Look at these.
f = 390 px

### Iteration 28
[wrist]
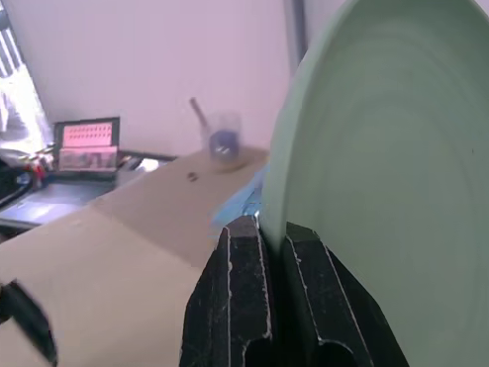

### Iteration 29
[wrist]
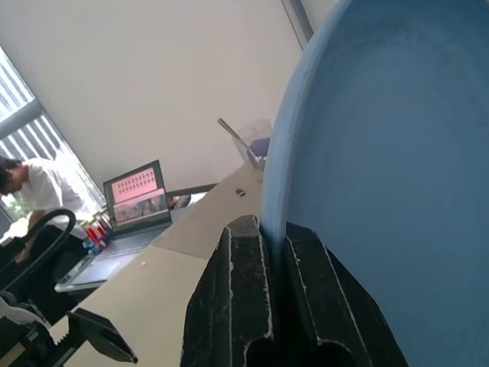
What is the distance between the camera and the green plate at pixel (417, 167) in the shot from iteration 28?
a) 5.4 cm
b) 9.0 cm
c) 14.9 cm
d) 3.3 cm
c)
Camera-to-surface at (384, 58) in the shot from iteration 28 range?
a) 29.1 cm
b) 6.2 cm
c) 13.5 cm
c)
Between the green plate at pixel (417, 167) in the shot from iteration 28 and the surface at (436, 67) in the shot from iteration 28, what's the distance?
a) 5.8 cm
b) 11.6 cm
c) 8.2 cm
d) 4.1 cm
d)
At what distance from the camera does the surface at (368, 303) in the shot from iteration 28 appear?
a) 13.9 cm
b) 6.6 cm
b)
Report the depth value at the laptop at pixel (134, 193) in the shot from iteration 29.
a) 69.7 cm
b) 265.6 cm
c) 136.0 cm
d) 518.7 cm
c)
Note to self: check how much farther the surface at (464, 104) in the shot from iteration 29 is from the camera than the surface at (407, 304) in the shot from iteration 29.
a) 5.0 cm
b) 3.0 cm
b)
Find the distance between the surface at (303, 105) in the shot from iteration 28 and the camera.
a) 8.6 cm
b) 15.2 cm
a)
